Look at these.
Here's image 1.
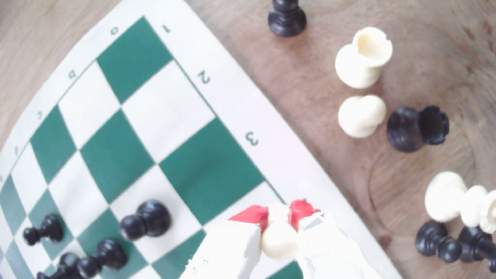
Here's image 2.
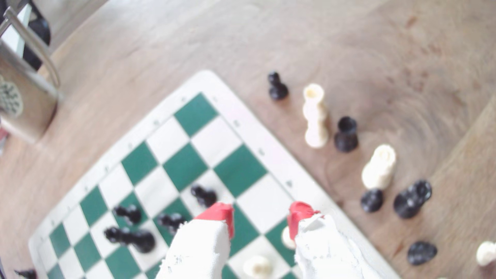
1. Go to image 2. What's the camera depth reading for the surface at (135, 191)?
27.5 cm
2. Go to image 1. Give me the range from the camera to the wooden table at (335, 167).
13.4 cm
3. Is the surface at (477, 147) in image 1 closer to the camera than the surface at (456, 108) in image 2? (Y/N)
Y
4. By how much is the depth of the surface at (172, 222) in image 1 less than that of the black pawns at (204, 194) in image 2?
9.9 cm
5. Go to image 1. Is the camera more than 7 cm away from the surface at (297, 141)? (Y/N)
Y
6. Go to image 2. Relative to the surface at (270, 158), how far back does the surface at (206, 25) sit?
7.6 cm
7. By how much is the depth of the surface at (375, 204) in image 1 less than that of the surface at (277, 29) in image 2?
18.1 cm
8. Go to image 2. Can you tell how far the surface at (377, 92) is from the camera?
26.4 cm
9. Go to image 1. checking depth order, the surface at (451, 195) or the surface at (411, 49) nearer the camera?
The surface at (451, 195)
